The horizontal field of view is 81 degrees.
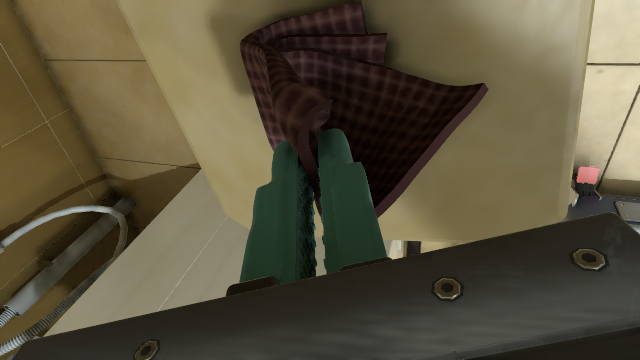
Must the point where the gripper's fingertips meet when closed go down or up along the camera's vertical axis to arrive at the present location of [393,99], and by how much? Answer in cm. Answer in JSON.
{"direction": "up", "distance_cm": 3.5}

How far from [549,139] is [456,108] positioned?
0.09m

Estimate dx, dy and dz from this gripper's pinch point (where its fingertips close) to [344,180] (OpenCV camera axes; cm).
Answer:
(1.0, 1.0, -4.0)

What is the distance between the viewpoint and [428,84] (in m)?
0.20

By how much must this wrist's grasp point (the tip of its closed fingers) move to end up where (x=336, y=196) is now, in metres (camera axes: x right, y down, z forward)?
(0.007, 0.014, -0.045)

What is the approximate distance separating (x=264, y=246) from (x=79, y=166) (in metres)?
1.27

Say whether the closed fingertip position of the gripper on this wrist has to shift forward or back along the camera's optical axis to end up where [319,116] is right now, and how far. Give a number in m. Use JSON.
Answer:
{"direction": "back", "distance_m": 0.020}

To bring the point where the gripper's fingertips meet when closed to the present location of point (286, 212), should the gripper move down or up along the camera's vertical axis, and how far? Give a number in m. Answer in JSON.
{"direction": "down", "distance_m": 0.019}

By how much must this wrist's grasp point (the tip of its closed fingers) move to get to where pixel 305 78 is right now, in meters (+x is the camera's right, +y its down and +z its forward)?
(-0.006, -0.050, 0.068)

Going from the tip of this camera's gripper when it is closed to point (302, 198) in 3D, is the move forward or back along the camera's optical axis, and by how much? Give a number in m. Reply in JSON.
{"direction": "back", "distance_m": 0.035}

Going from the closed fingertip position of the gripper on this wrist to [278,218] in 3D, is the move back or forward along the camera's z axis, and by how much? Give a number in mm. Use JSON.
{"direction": "back", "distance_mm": 47}

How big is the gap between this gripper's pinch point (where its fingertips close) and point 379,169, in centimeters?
4.5

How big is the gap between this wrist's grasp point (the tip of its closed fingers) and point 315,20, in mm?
98

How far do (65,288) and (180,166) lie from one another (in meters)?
0.52

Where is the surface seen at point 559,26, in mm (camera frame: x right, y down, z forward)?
(118, -76, 186)

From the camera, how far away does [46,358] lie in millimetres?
68

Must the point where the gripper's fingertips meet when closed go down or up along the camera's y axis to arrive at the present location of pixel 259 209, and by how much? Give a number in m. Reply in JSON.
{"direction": "down", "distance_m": 0.018}

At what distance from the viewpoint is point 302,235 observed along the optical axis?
0.10 metres

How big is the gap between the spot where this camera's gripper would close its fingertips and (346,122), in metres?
0.08

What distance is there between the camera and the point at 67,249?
1093mm
